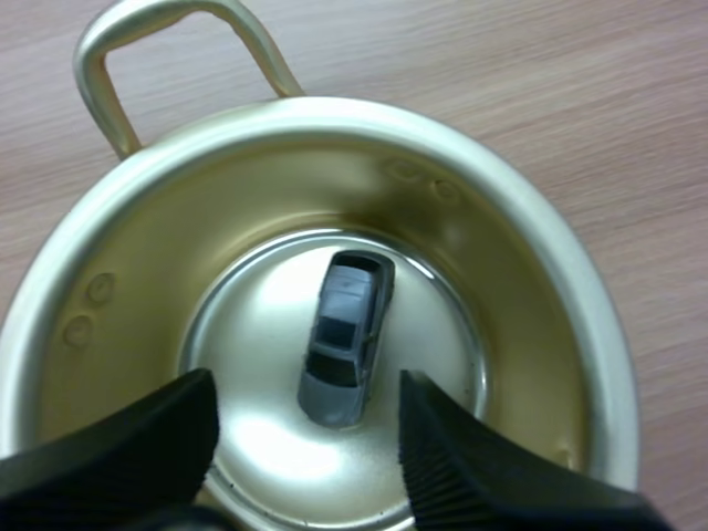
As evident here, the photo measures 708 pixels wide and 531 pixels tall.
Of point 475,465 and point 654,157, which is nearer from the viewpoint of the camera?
point 475,465

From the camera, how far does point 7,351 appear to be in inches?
4.42

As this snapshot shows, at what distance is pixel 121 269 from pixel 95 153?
3.80 inches

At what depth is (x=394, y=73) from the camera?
19.3 cm

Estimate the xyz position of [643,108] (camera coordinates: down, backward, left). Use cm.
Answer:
(-6.9, -18.2, -12.3)

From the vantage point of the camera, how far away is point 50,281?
4.52 inches

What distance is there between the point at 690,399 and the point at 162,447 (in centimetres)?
18.5

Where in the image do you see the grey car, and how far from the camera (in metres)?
[346,337], 0.140 metres

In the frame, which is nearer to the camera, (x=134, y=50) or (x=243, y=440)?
(x=243, y=440)

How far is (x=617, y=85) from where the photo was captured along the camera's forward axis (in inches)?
7.26

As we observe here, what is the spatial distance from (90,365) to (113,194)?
0.054 m

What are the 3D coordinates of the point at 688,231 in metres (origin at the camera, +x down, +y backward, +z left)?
(-0.016, -0.173, -0.135)

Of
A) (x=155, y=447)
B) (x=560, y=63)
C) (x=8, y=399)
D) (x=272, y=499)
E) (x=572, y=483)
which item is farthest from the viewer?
(x=560, y=63)

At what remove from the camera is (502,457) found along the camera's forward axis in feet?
0.238

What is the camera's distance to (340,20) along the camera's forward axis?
199 mm

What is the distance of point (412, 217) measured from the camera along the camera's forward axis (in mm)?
154

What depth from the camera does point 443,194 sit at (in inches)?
5.07

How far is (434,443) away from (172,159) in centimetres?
10.0
